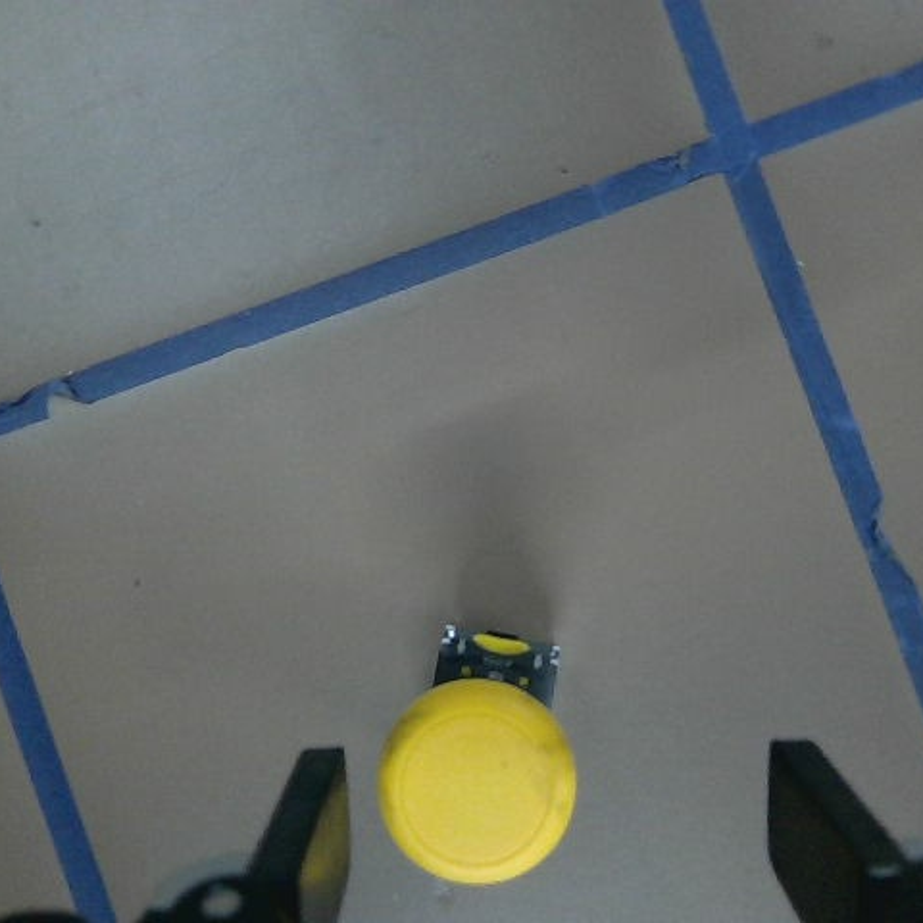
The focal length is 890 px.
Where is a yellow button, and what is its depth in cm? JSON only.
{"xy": [477, 760], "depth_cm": 16.9}
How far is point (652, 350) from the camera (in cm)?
24.7
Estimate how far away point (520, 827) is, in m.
0.169
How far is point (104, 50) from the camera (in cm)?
25.8
